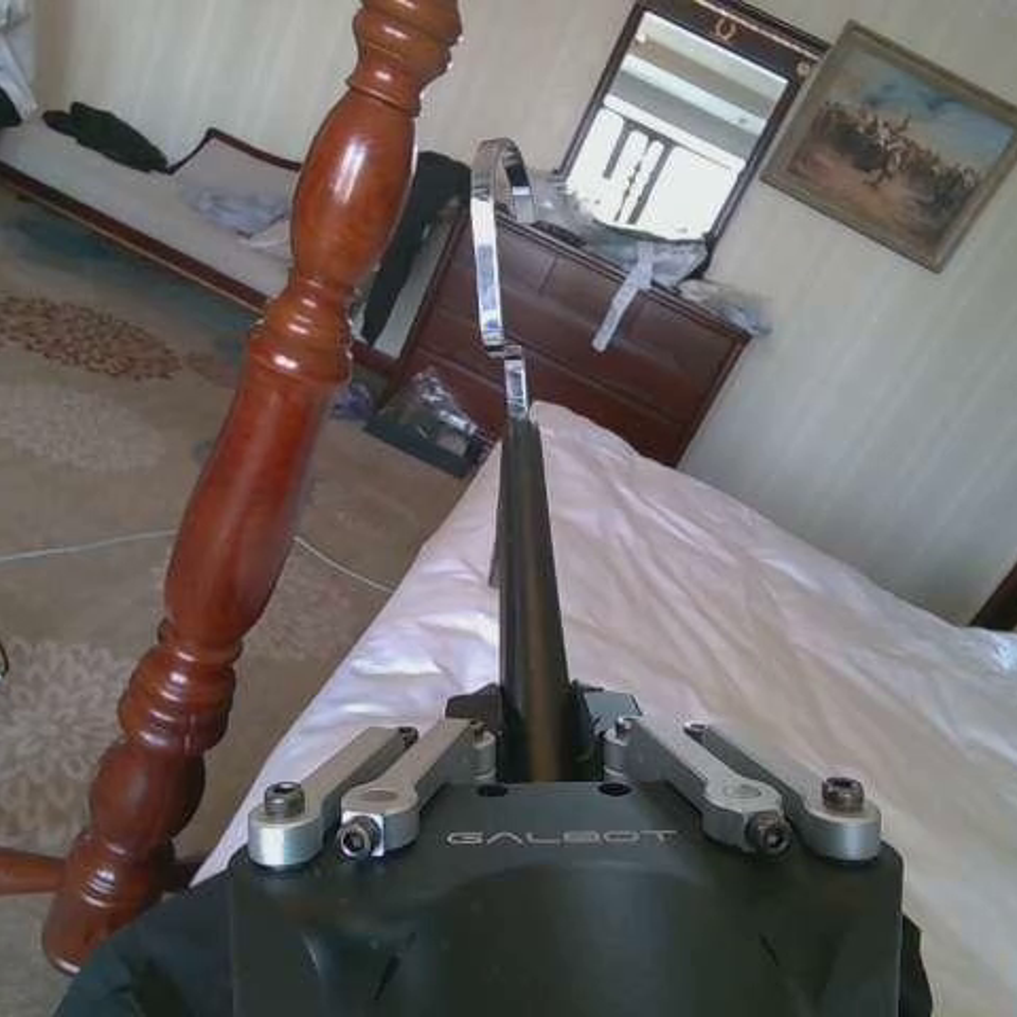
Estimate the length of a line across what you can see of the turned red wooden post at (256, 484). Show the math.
Real size: about 8.0 cm
Edge pixels: (205, 467), (298, 498)
Size in the image = sqrt((298 - 205)^2 + (498 - 467)^2) = 98 px
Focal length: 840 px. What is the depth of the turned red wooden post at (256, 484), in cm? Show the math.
Depth = focal length * real size / size in the image = 840 * 8.0 / 98 = 68.6 cm
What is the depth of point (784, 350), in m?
3.531
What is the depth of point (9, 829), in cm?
110.7
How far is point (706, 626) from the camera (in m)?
1.103
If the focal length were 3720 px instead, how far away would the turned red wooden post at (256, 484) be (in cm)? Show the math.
Depth = focal length * real size / size in the image = 3720 * 8.0 / 98 = 303.7 cm
